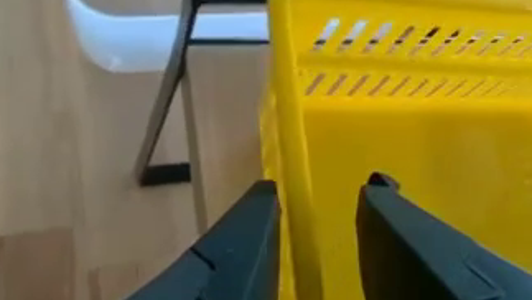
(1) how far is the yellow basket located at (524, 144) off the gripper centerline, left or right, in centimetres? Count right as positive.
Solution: 8
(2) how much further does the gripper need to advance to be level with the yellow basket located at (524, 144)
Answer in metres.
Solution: 0.08
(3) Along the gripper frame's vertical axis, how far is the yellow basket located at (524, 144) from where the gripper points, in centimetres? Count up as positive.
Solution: -2
